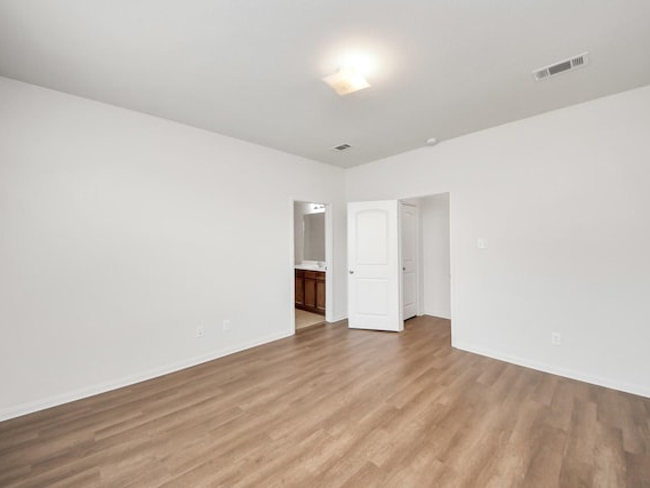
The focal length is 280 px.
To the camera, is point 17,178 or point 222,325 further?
point 222,325

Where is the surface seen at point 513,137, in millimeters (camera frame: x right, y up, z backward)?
(2092, 1174, -3003)

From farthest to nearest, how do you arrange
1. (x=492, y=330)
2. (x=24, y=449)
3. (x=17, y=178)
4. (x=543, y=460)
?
(x=492, y=330)
(x=17, y=178)
(x=24, y=449)
(x=543, y=460)

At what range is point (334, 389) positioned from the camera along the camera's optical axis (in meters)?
2.60

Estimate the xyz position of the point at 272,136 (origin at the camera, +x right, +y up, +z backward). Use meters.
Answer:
(-0.63, 1.32, -3.53)

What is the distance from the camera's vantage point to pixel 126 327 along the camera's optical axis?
112 inches

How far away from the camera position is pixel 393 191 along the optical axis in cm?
427

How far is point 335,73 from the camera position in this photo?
6.93ft

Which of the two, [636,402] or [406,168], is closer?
[636,402]

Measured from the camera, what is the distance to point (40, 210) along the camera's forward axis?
2478 mm

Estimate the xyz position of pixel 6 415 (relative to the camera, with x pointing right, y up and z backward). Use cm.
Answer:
(-242, -131, -232)

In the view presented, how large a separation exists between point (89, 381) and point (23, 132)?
2160 mm

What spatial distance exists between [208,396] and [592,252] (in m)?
3.77

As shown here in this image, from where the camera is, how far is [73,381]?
102 inches

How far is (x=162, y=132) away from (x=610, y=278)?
461 centimetres

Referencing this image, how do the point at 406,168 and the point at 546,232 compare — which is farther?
the point at 406,168

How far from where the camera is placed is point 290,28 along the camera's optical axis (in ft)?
5.76

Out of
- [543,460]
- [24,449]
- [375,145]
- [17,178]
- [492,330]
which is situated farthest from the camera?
[375,145]

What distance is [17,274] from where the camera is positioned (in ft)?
7.85

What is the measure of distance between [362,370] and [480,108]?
9.57ft

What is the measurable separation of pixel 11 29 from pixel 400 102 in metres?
2.74

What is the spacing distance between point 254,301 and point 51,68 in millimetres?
2810

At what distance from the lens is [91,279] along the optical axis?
8.80ft
